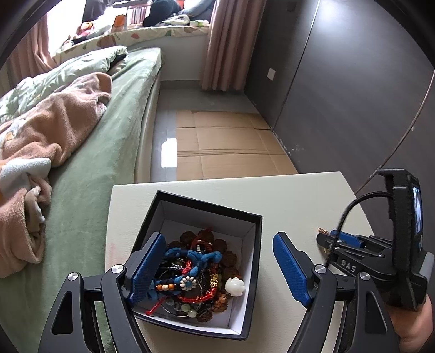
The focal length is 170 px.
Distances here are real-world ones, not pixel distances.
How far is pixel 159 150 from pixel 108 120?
0.579m

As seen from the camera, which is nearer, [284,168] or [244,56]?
[284,168]

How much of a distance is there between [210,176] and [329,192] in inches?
24.01

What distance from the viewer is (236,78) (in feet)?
4.521

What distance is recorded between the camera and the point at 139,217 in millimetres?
189

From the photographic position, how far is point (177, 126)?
3.482 ft

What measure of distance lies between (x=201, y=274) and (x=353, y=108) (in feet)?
2.604

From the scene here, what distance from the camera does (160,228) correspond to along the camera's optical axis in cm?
18.1

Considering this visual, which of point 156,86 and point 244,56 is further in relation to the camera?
point 244,56

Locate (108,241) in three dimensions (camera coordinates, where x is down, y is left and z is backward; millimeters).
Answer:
(74, 129, -161)

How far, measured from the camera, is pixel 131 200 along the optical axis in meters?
0.202

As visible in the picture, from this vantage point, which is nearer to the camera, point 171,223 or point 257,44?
point 171,223

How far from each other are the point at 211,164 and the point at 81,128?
2.197 feet

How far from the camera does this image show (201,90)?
147.6 centimetres

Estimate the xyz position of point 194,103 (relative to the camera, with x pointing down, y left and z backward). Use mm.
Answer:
(-591, 188, -1286)

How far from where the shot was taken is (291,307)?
14.2cm

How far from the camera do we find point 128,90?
0.430m
